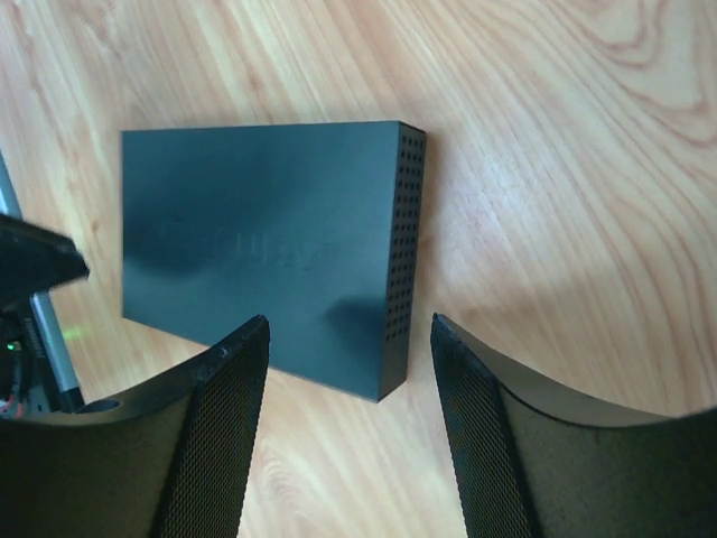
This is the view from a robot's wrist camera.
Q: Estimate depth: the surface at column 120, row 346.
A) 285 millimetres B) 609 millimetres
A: A) 285 millimetres
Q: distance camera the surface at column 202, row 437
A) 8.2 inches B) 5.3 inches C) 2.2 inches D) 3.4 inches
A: D) 3.4 inches
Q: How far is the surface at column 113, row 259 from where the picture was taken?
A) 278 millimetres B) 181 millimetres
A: A) 278 millimetres
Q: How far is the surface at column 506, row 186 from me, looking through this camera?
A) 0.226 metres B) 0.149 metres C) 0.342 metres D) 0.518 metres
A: B) 0.149 metres
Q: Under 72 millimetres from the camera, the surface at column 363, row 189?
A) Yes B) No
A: B) No
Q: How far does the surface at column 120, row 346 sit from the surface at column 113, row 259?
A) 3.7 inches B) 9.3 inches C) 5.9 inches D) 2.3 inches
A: D) 2.3 inches
